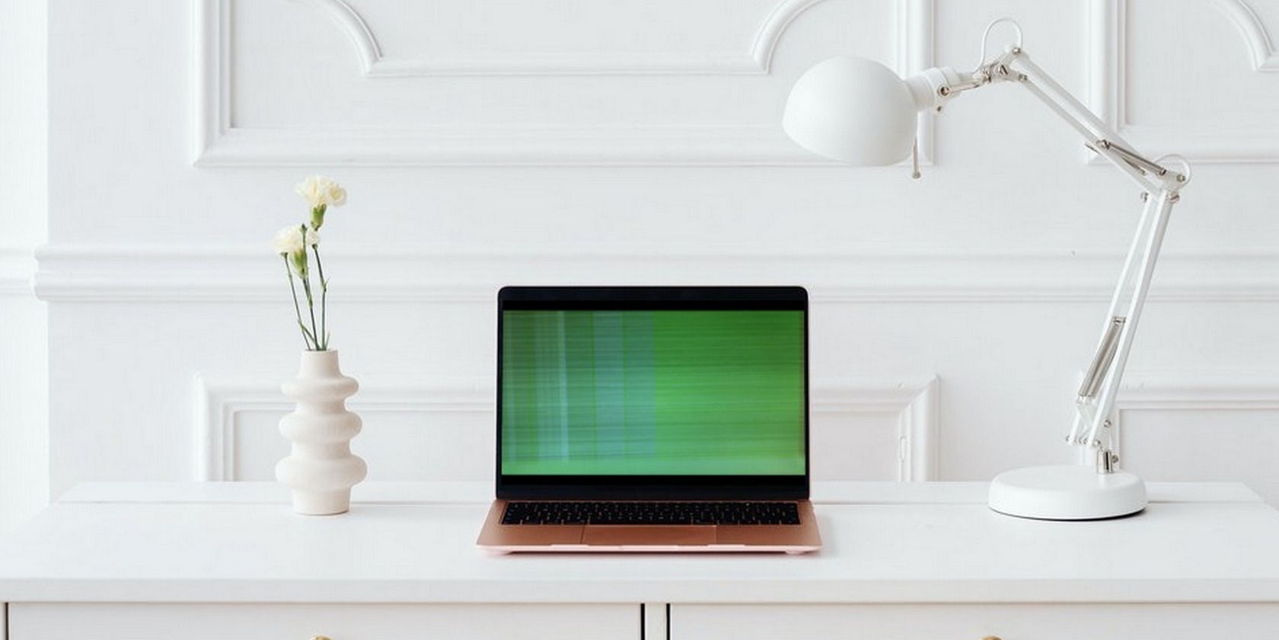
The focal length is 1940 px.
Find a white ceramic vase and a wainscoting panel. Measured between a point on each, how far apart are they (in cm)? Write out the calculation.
White ceramic vase: at (320, 436), depth: about 187.8 cm
Wainscoting panel: at (470, 429), depth: about 214.7 cm
Gap in the image plane: about 12.2 cm
Depth gap = 214.7 - 187.8 = 26.9 cm
Distance = sqrt(gap in the image plane^2 + depth gap^2) = sqrt(12.2^2 + 26.9^2) = 29.5 cm
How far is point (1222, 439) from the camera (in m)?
2.133
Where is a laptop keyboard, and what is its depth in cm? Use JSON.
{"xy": [650, 513], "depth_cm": 183.8}
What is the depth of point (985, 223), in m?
2.119
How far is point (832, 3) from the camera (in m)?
2.114
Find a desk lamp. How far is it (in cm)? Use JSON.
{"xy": [885, 137], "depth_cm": 178.3}
